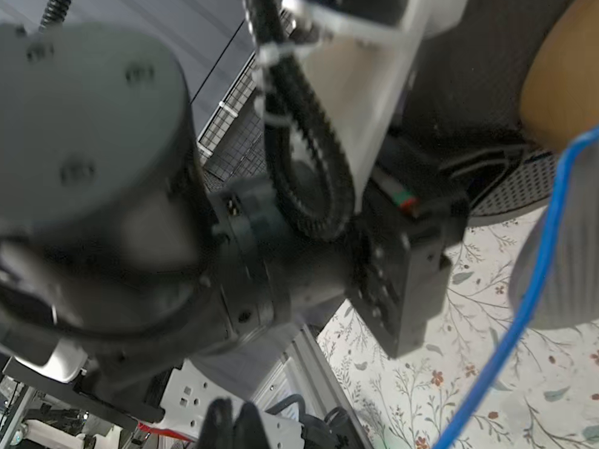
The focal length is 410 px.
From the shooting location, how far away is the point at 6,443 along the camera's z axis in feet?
2.570

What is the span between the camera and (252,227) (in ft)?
0.484

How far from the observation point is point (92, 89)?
3.12 inches

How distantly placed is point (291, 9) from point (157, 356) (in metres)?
0.114

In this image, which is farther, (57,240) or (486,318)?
(486,318)

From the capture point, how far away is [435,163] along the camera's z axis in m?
0.156

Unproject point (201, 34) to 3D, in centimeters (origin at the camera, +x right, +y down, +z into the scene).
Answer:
(-15.8, -28.5, 61.5)

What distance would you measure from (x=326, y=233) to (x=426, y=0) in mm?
73

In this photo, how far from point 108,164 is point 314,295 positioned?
0.105 metres

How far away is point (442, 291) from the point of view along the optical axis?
0.153m

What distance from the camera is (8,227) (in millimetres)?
65

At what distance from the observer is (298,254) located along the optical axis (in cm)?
15.1

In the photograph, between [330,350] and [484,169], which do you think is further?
[330,350]

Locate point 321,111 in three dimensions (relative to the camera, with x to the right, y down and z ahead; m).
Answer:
(0.005, -0.031, 0.119)

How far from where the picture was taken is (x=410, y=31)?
0.121m

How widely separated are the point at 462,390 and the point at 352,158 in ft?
1.615

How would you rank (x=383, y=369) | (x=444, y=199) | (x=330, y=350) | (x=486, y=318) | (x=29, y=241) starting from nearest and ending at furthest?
(x=29, y=241)
(x=444, y=199)
(x=486, y=318)
(x=383, y=369)
(x=330, y=350)
